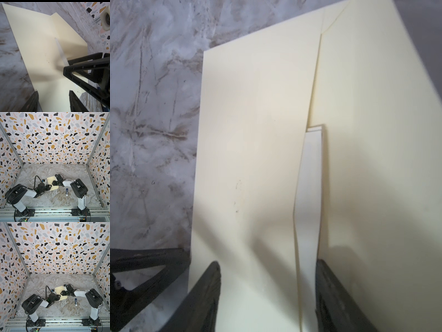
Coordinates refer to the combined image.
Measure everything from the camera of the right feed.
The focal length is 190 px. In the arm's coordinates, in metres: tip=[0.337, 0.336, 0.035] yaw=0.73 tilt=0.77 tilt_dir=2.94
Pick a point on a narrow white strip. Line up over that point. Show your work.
Narrow white strip: at (310, 187)
Spot straight below the gripper: (279, 260)
Offset right in the picture ≈ 0.020 m
Offset up in the picture ≈ 0.039 m
Picture right, in the arm's axes = (cos(yaw), sin(yaw)) = (cos(0.73), sin(0.73)) = (0.745, 0.667)
Picture up, in the arm's axes = (-sin(yaw), cos(yaw)) = (-0.667, 0.745)
Move = offset right × picture right + offset up × picture up = 0.020 × (0.745, 0.667) + 0.039 × (-0.667, 0.745) = (-0.011, 0.042) m
New position = tip + move = (0.337, 0.336) + (-0.011, 0.042) = (0.326, 0.378) m
Length of the move = √((-0.011)² + 0.042²) = 0.043 m
Lined up already (within 0.02 m)? 0.043 ≥ 0.02, so no
